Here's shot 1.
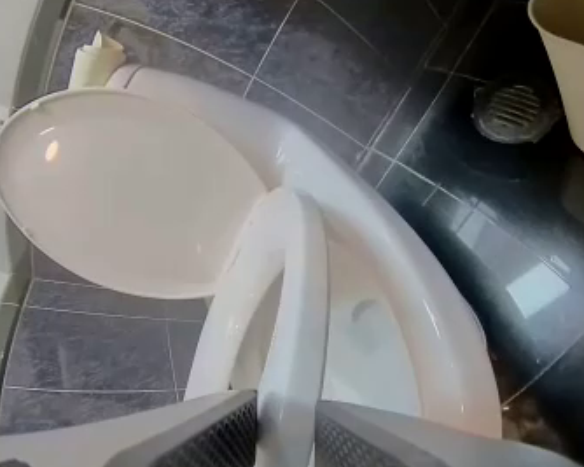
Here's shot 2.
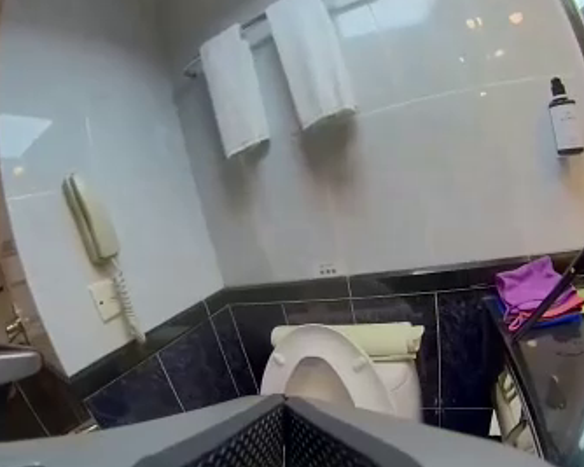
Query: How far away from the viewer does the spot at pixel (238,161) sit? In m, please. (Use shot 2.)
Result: Looking through the camera, the spot at pixel (238,161) is about 0.800 m away.
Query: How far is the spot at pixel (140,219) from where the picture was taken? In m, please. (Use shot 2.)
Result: The camera is separated from the spot at pixel (140,219) by 0.686 m.
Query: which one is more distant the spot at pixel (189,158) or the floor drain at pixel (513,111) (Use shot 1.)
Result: Looking at the spot at pixel (189,158) and the floor drain at pixel (513,111), the one further back is the floor drain at pixel (513,111).
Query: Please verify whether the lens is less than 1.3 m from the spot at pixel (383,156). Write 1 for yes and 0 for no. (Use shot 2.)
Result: 1
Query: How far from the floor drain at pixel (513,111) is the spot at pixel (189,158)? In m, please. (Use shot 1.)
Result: The distance separating the spot at pixel (189,158) and the floor drain at pixel (513,111) is roughly 0.680 m.
